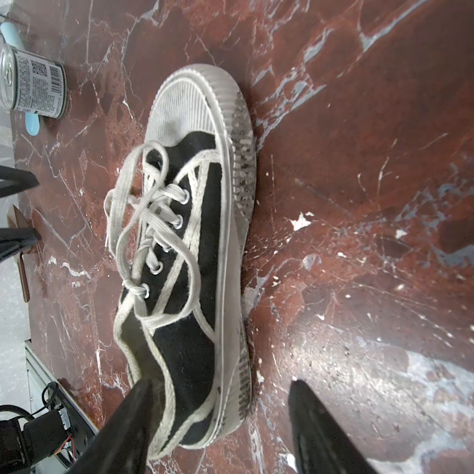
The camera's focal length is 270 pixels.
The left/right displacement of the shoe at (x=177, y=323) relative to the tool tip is 0.8 inches left.
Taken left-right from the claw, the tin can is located 9.4 inches left.
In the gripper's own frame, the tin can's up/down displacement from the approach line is 4.2 inches up.
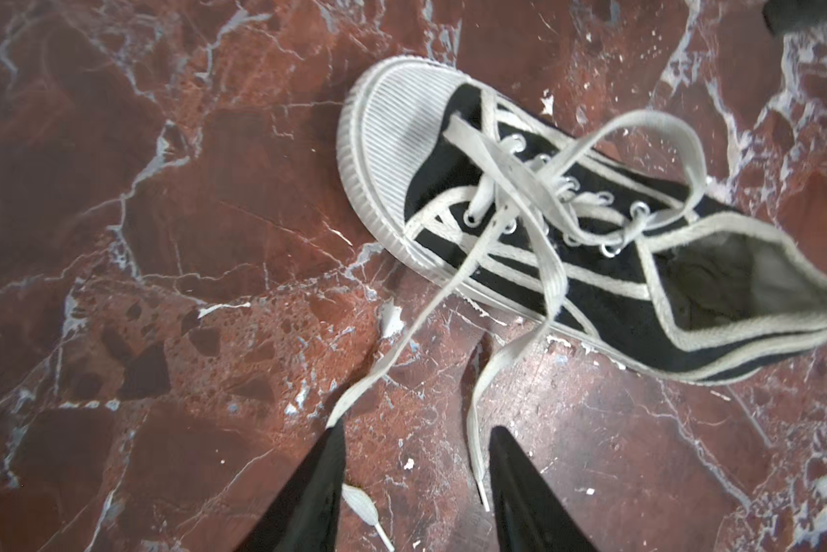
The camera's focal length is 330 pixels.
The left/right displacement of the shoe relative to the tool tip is 3.5 inches right.
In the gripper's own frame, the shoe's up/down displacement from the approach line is 1.0 inches up.
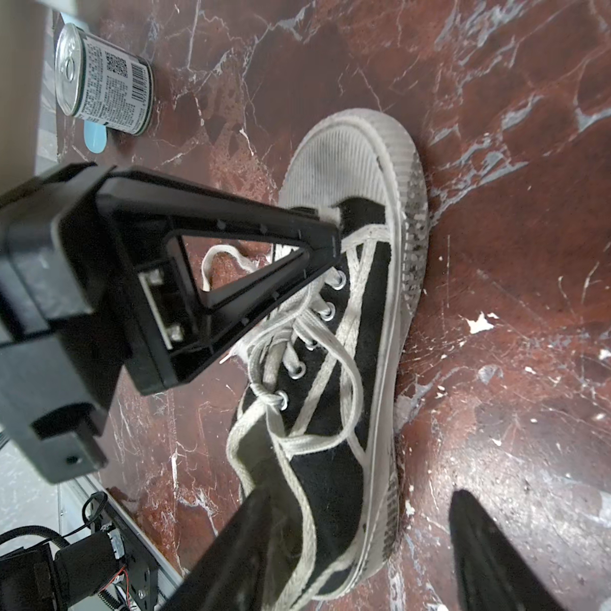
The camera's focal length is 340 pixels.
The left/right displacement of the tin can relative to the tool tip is 9.2 inches left.
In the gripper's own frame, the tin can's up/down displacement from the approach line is 4.7 inches up.
